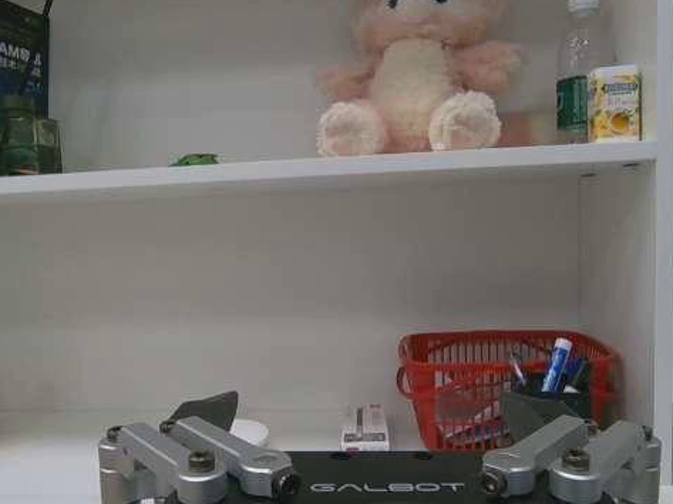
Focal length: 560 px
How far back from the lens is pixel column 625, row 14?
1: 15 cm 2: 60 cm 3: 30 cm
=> 2
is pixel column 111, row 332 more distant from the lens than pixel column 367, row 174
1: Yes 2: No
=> 1
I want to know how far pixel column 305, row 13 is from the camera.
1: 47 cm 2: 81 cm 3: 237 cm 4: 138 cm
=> 2
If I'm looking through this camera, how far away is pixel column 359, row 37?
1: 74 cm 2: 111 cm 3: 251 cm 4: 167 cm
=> 1
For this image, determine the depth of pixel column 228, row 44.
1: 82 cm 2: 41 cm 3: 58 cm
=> 1
